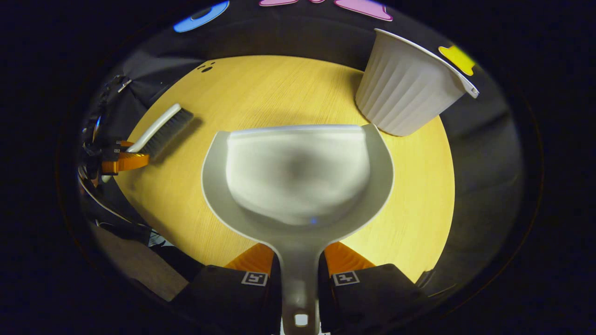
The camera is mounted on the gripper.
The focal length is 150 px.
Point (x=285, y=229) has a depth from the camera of 14.5 cm.
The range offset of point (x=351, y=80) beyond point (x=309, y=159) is 18.4 cm.
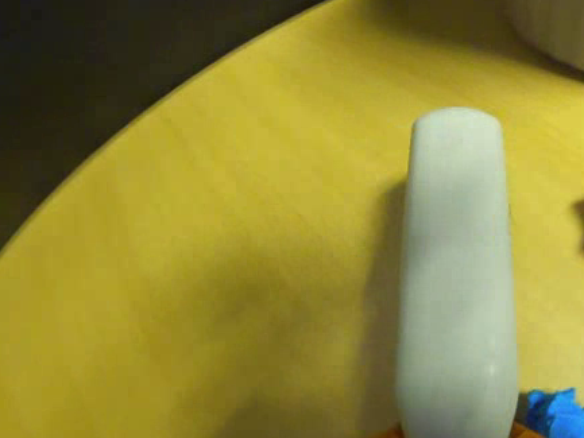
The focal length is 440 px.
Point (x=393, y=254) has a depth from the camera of 20.0 cm.
